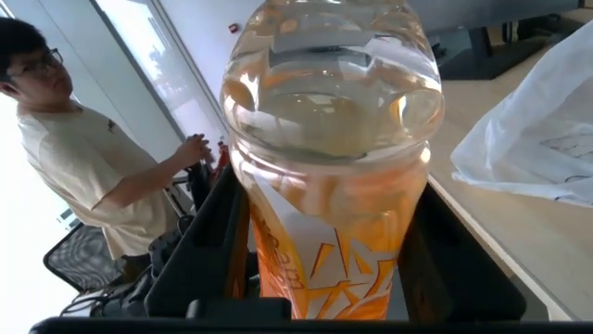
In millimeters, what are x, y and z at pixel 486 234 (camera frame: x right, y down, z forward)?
(231, 77, 357)

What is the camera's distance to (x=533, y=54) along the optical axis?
0.699 meters

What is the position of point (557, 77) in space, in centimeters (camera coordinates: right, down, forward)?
(39.1, -13.5, 44.1)

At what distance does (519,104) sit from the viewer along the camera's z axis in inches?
17.33

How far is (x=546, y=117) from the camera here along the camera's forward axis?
45.4cm

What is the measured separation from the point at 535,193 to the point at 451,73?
619 mm

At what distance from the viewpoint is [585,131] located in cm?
41.4

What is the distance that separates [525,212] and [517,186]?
3.7 cm

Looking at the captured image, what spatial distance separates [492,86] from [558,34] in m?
0.216

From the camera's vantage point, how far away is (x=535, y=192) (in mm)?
326

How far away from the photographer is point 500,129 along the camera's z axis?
17.05 inches

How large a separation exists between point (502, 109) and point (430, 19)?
65.4cm

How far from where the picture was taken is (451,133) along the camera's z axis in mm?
585

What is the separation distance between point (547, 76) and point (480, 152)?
15.3 centimetres

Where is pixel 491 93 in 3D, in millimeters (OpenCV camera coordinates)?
(432, -163, 650)

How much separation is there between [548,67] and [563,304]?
1.132ft

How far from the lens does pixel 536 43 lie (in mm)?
719

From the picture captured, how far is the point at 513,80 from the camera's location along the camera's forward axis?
2.124ft
